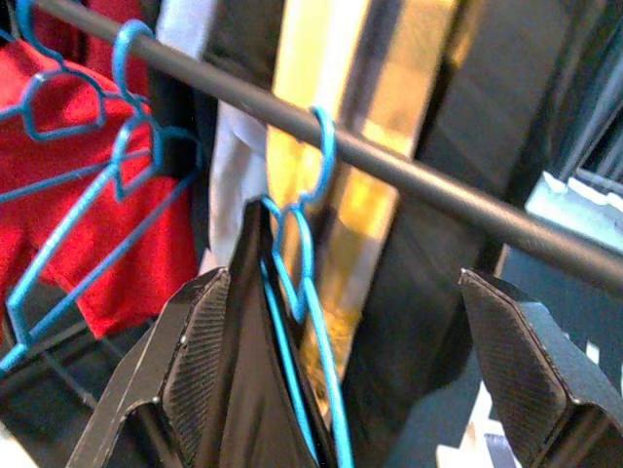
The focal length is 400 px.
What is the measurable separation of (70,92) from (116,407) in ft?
1.383

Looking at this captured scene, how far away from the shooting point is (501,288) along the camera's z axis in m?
0.096

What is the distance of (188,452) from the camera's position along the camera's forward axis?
76 millimetres

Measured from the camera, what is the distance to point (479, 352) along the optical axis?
0.341 feet

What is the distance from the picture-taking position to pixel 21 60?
0.373m

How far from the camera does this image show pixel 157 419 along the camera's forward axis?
66 millimetres

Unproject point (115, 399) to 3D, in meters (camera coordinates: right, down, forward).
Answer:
(-0.033, 0.030, 0.068)

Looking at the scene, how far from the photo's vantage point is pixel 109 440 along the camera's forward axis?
0.061 metres

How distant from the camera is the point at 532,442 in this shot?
0.074 metres

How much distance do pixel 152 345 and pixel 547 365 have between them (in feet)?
0.247

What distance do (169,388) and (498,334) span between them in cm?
7.1

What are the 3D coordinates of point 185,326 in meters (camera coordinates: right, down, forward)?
(-0.025, 0.021, 0.080)

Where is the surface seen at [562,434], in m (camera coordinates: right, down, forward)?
(0.046, 0.037, 0.068)

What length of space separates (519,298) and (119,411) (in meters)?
0.087

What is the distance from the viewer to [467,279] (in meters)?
0.108

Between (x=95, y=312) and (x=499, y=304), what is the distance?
0.580 m

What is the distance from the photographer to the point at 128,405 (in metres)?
0.065

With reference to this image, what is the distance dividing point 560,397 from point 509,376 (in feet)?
0.055
